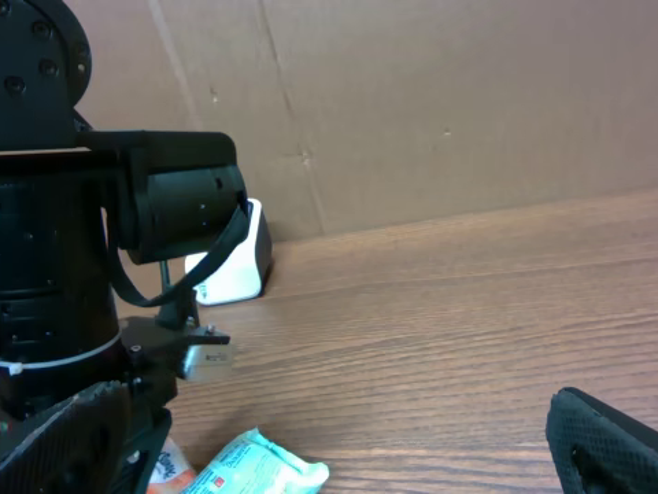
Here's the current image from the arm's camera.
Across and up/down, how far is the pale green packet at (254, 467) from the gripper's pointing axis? 53 mm left, 173 mm down
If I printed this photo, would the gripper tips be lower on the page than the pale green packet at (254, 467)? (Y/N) N
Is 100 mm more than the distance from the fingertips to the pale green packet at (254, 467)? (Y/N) N
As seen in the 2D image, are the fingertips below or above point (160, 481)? above
